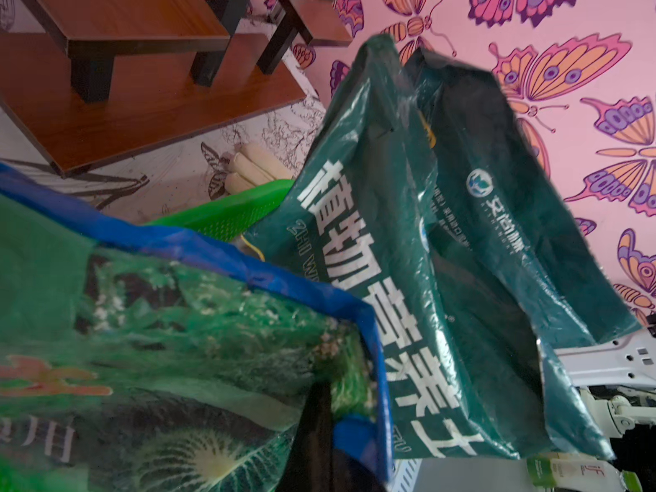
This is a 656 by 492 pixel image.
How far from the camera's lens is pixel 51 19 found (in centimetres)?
17.7

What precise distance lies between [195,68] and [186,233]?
0.444 meters

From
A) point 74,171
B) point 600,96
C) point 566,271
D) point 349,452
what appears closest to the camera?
point 349,452

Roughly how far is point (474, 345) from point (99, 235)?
169 millimetres

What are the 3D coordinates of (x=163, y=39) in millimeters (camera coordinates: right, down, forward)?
(-135, -160, 230)

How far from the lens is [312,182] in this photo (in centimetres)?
15.2

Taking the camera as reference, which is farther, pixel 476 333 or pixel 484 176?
pixel 484 176

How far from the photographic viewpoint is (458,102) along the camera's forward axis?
195 mm

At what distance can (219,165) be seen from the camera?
422 millimetres

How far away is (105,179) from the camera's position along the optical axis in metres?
0.316

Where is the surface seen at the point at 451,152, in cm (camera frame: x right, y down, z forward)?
(9.1, -6.5, 20.4)

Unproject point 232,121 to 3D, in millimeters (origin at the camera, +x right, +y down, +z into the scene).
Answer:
(-156, -192, 462)

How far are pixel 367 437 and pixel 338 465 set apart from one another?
12mm

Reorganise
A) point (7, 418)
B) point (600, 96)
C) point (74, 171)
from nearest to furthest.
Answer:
point (7, 418), point (74, 171), point (600, 96)

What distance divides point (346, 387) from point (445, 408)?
0.098 m

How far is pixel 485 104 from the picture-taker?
18.8 centimetres

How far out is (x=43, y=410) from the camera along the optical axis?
0.090 m

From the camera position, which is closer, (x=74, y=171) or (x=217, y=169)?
(x=74, y=171)

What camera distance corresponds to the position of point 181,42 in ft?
0.804

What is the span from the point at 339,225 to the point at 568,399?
0.134 meters

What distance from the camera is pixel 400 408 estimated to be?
15.7cm

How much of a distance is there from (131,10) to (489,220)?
311 mm

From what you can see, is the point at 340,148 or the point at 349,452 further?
the point at 340,148
